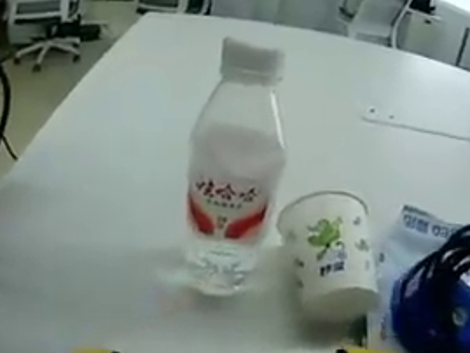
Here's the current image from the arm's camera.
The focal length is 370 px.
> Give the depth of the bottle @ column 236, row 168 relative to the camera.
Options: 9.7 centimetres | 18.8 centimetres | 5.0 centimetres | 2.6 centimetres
18.8 centimetres
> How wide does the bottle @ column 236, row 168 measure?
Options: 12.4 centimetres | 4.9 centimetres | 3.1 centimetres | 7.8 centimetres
4.9 centimetres
